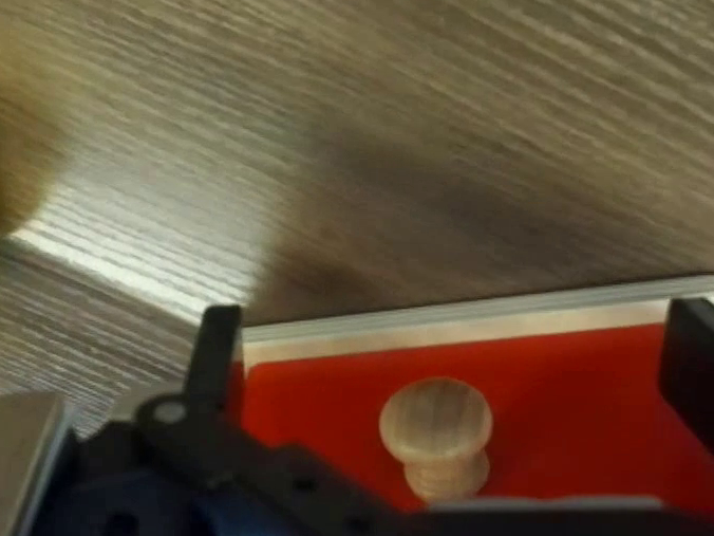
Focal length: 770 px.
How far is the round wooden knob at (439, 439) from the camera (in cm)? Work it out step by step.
Physical size ≈ 2.1 cm
Edges: (386, 448), (491, 431)
Size in pixels = √((491 - 386)² + (448 - 431)²) = 106 px
Distance = focal length × physical size / size in pixels = 770 × 2.1 / 106 = 15.3 cm
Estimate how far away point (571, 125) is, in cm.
18.6
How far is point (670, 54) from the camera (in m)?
0.174
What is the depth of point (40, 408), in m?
0.111
